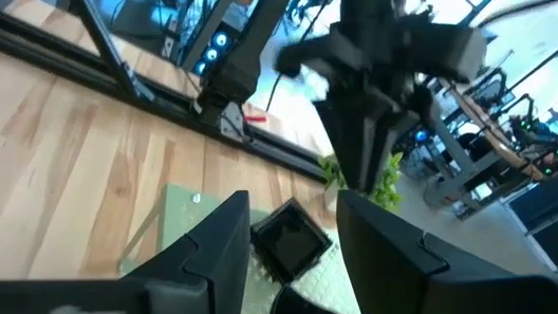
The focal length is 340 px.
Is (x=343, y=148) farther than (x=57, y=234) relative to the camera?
No

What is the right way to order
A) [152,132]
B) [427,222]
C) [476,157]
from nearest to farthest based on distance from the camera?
[152,132]
[427,222]
[476,157]

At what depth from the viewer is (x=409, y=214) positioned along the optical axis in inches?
119.04

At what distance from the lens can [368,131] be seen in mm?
266

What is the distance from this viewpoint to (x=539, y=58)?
12.795ft

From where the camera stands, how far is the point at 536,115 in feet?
12.091

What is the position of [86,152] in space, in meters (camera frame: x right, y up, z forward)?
(-0.264, 0.006, 0.463)

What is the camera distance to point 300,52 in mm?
227

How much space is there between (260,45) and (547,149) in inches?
154.47

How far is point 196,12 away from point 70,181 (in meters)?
2.470

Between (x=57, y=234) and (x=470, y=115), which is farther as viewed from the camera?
(x=470, y=115)

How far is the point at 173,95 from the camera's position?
624 mm

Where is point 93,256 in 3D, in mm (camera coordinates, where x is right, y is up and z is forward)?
(-209, -112, 382)

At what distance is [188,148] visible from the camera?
23.38 inches

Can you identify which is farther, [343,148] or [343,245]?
[343,148]

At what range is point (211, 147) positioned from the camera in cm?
63.4

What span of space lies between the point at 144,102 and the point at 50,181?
21.5 cm

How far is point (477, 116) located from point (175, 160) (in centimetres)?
352.9

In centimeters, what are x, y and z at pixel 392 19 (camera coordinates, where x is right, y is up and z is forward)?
(8.8, 10.7, 26.8)

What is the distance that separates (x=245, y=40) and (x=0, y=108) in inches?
13.88

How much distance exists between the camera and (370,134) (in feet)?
0.880

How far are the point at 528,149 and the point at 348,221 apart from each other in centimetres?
409.2

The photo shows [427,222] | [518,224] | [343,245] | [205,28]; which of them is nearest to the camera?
[343,245]
